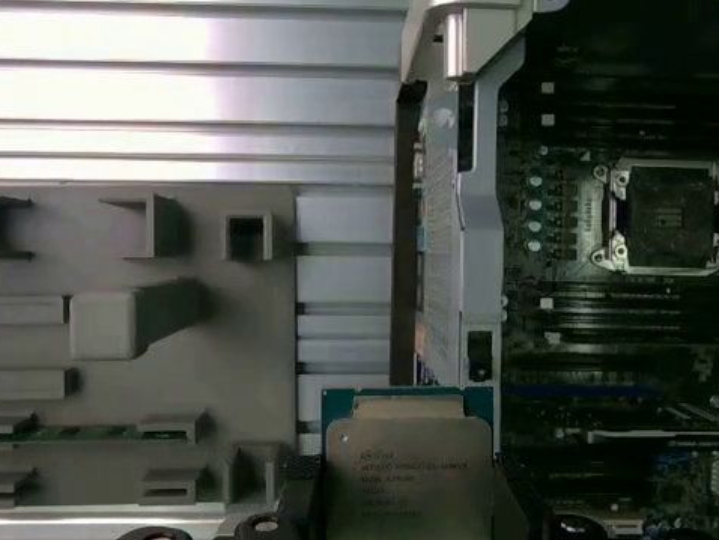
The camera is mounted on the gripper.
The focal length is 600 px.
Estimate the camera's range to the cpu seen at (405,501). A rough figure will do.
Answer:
15 centimetres
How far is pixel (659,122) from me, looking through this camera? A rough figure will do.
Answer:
38 centimetres
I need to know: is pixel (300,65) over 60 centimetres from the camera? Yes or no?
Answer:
no
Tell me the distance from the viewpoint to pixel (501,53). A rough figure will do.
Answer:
24 centimetres
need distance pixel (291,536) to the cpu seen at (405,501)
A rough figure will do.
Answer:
5 centimetres
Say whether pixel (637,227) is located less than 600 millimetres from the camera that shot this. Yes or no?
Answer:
yes
